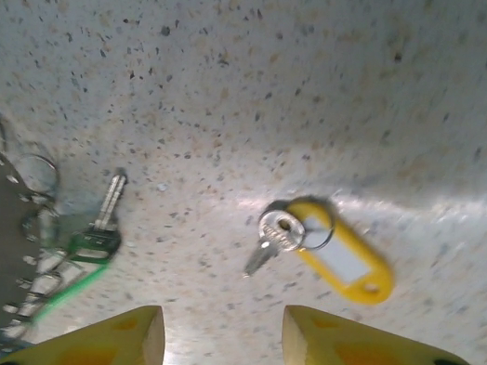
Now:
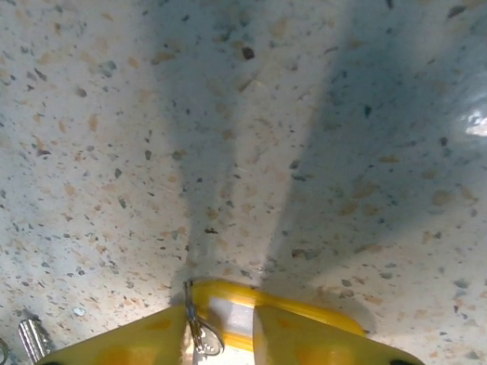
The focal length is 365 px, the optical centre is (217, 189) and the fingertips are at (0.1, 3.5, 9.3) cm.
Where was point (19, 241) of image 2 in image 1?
[154, 116]
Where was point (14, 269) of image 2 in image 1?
[132, 136]
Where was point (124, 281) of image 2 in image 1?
[217, 174]
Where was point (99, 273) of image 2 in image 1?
[202, 161]
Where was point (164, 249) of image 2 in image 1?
[265, 159]
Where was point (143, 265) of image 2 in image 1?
[241, 166]
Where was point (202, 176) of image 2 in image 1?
[324, 119]
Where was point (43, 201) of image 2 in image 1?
[197, 94]
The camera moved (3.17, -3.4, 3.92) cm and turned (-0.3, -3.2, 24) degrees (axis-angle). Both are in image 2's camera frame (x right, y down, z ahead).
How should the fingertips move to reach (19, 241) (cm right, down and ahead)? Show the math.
In image 1: (154, 116)
Lens distortion: small
Without the rotation = (154, 116) rotated by (0.3, 3.2, -24) degrees = (150, 142)
Parallax in x = 150 - 19 = 131 px
Pixels from centre = 150 - 217 = -67 px
Depth = (focal length * move right - pixels from centre * move ahead) / parallax = (365 * 3.17 - (-67) * 3.92) / 131 = (1157.05 - (-262.64)) / 131 = 1419.69 / 131 = 10.8 cm
Right of the camera = (x - centre x) * depth / focal length = (19 - 217) * 10.8 / 365 = -5.9 cm
Down from the camera = (y - centre y) * depth / focal length = (241 - 189) * 10.8 / 365 = 1.5 cm
Offset = (right, down, depth) - fingertips = (-5.9, 1.5, 10.8) - (0.1, 3.5, 9.3) = (-6.0, -2.0, 1.5) cm
Would the fingertips close on that exact spot? no
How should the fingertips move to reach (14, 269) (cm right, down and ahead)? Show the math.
In image 1: (132, 136)
Lens distortion: small
Without the rotation = (132, 136) rotated by (0.3, 3.2, -24) degrees = (138, 169)
Parallax in x = 138 - 14 = 124 px
Pixels from centre = 138 - 217 = -79 px
Depth = (focal length * move right - pixels from centre * move ahead) / parallax = (365 * 3.17 - (-79) * 3.92) / 124 = (1157.05 - (-309.68)) / 124 = 1466.73 / 124 = 11.8 cm
Right of the camera = (x - centre x) * depth / focal length = (14 - 217) * 11.8 / 365 = -6.6 cm
Down from the camera = (y - centre y) * depth / focal length = (269 - 189) * 11.8 / 365 = 2.6 cm
Offset = (right, down, depth) - fingertips = (-6.6, 2.6, 11.8) - (0.1, 3.5, 9.3) = (-6.7, -0.9, 2.5) cm
Would the fingertips close on that exact spot? no
